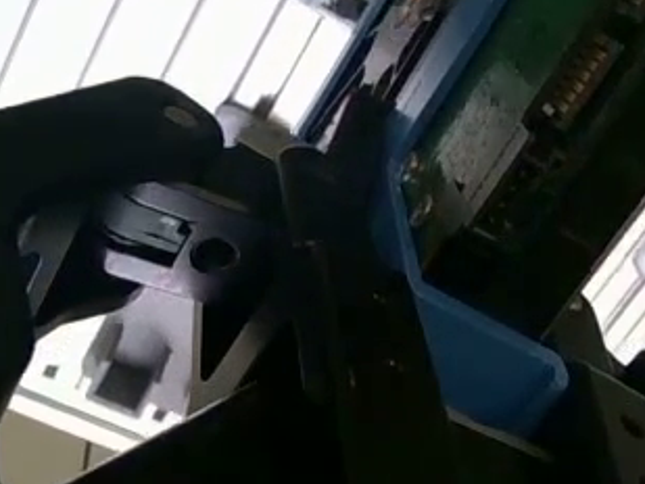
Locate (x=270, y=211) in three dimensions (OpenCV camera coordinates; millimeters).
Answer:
(-7, -4, 106)

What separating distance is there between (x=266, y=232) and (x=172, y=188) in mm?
13

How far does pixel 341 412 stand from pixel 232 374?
0.090ft

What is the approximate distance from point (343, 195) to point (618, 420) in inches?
1.77

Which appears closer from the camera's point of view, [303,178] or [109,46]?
[303,178]

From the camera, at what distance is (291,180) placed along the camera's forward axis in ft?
0.361

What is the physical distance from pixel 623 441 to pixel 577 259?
0.097ft

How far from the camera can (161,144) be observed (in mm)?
99

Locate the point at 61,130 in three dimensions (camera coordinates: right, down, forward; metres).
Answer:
(-0.029, -0.012, 0.094)

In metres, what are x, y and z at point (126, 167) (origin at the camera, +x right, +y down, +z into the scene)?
(-0.022, -0.008, 0.095)

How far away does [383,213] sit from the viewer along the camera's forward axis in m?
0.117

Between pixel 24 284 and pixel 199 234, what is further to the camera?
pixel 199 234

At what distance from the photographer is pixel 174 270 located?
0.340 ft

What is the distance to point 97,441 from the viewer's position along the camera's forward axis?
23.58 inches

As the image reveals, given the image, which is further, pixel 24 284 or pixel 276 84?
pixel 276 84

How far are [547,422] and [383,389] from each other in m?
0.037

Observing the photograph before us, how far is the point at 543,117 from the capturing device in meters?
0.109

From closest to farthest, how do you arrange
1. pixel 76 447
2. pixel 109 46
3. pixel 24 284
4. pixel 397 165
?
pixel 24 284
pixel 397 165
pixel 109 46
pixel 76 447

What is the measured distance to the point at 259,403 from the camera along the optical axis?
0.082m

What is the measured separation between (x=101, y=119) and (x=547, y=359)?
0.205ft

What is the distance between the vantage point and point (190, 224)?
0.336ft

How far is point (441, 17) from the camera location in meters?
0.145

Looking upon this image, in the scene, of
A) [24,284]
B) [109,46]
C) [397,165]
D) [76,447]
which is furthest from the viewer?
[76,447]
